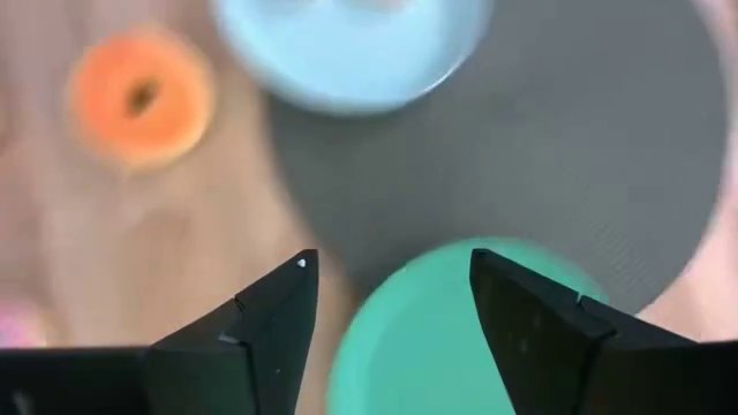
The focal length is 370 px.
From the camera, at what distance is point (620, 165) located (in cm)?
28.8

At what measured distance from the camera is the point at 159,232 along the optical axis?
9.78 inches

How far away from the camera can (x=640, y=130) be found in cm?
29.2

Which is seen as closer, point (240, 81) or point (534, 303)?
point (534, 303)

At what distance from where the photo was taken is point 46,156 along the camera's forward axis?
9.63 inches

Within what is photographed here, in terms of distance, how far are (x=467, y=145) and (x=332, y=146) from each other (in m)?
0.10

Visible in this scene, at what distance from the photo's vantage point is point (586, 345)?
0.204ft

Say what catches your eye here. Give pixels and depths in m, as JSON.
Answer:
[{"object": "teal green plate", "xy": [444, 334], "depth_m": 0.258}]

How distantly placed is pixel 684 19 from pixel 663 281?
21.6 centimetres

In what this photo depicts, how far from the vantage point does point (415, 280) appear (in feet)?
0.80

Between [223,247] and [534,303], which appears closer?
[534,303]

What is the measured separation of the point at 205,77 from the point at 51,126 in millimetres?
111

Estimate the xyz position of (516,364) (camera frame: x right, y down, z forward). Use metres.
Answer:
(0.034, 0.036, 0.085)

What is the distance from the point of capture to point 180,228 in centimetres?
25.0

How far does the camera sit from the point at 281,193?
0.26 metres

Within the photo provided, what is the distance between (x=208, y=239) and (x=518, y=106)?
0.24 metres

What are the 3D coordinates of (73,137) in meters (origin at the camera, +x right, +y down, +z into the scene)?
(-0.196, -0.046, 0.247)

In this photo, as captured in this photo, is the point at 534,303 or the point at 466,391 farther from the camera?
the point at 466,391
